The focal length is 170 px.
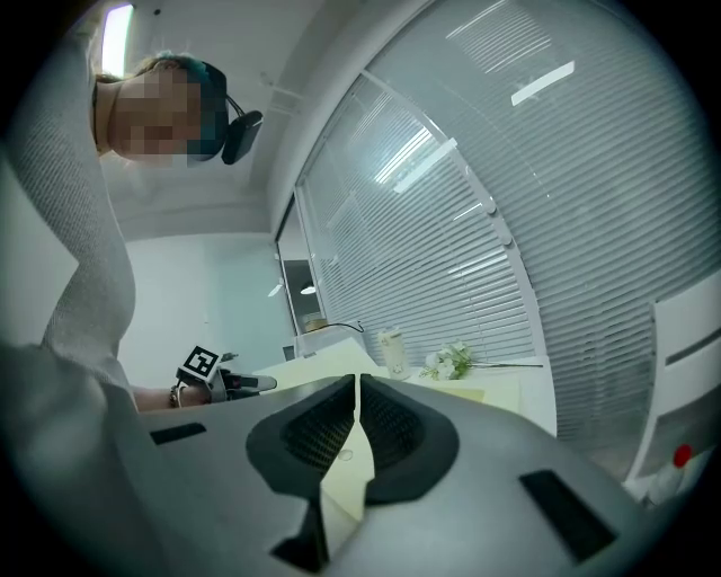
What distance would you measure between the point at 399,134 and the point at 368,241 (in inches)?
20.04

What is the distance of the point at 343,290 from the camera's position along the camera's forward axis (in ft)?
3.327

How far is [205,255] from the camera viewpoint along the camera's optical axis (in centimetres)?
153.9

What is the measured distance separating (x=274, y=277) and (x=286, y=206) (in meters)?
0.836

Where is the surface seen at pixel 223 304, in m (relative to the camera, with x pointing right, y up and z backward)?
(-1.452, -0.169, -1.507)

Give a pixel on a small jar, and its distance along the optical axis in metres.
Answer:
[393,351], 0.560 metres

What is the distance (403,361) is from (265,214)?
8.330 ft

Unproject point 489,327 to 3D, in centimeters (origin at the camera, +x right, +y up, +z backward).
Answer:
(39.5, -11.9, -44.4)

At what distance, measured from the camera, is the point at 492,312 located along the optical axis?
434 millimetres

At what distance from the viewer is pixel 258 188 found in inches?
85.65

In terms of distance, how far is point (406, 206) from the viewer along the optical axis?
0.622m

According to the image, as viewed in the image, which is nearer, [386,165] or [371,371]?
[371,371]

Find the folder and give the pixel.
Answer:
(339, 486)

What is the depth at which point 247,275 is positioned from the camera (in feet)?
5.720

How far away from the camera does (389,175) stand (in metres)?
0.659

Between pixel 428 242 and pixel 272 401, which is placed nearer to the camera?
pixel 272 401

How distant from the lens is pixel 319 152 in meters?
1.089

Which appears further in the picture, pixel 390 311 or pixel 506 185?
pixel 390 311

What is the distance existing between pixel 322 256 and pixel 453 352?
3.227 feet
